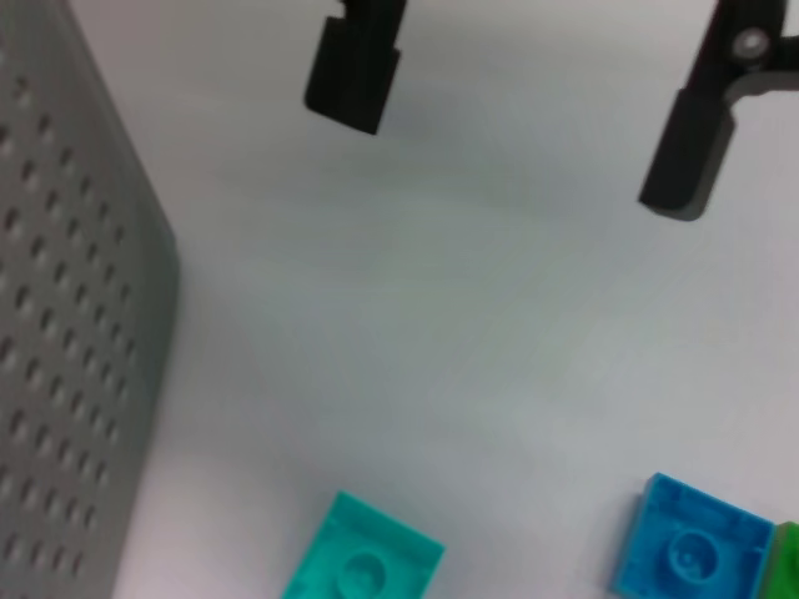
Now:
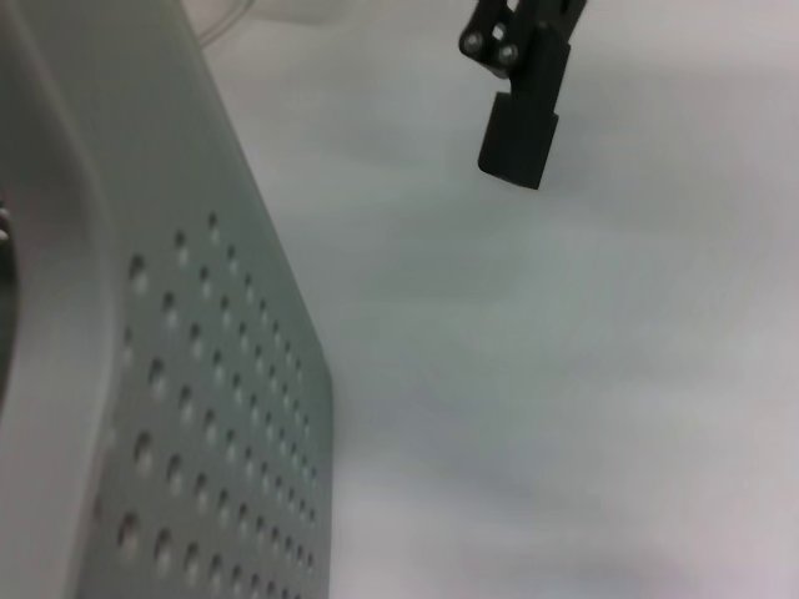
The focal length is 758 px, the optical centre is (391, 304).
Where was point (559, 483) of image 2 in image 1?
[393, 399]
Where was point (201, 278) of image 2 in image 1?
[2, 137]
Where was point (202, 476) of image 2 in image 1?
out of view
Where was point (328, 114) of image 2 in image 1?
[232, 30]
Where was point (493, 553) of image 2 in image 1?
[322, 456]
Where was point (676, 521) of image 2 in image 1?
[490, 441]
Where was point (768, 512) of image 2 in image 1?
[572, 441]
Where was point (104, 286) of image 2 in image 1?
out of view
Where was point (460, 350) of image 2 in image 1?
[322, 270]
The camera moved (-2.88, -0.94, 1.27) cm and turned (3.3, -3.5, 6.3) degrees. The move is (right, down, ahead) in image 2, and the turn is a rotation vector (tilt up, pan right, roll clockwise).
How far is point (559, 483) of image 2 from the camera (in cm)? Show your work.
Same point in image 1: (393, 399)
Lens distortion: small
Without the rotation = (393, 399) rotated by (-3.3, 3.5, -6.3) degrees = (452, 441)
Shift in x = 452 - 559 = -107 px
Pixels from centre = 452 - 391 = 61 px
Depth = (focal length * move right - pixels from centre * move ahead) / shift = (758 * (-2.88) - 61 * 1.27) / (-107) = (-2183.04 - 77.47) / (-107) = -2260.51 / (-107) = 21.1 cm
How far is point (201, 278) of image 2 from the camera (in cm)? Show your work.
Same point in image 1: (2, 137)
Lens distortion: small
Without the rotation = (2, 137) rotated by (-3.3, 3.5, -6.3) degrees = (49, 226)
Shift in x = 49 - 201 = -152 px
Pixels from centre = 49 - 391 = -342 px
Depth = (focal length * move right - pixels from centre * move ahead) / shift = (758 * (-2.88) - (-342) * 1.27) / (-152) = (-2183.04 - (-434.34)) / (-152) = -1748.7 / (-152) = 11.5 cm
